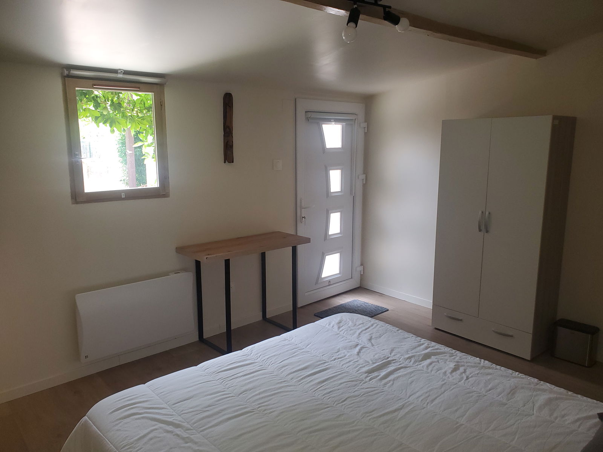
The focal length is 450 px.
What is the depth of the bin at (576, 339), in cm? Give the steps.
Endpoints: (576, 321), (576, 364)
True span ≈ 30.9 cm
Span in pixels = 364 − 321 = 43 px
Depth = focal length × true span ÷ span in pixels = 450 × 30.9 ÷ 43 = 323.4 cm
